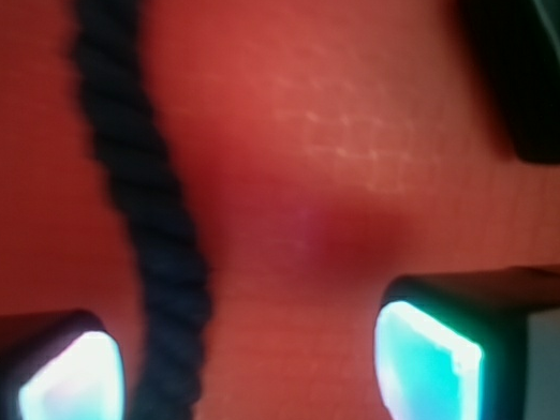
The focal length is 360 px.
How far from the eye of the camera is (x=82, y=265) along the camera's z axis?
9.4 centimetres

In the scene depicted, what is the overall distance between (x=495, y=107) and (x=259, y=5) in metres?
0.069

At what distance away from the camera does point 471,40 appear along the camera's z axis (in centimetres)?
9.4

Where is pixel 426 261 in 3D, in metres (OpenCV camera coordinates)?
(0.042, 0.015, 0.103)

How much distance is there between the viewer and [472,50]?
0.094 metres

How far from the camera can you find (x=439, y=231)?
10.2cm

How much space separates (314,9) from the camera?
0.296 ft

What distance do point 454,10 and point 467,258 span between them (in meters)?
0.069

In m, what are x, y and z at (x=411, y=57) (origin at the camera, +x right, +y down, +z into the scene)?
(0.035, -0.040, 0.094)

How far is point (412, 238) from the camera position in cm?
10.2

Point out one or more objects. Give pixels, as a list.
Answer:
- blue rope [142,213]

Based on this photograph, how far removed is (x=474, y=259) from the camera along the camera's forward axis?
0.104 metres

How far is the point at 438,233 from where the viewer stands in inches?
4.03
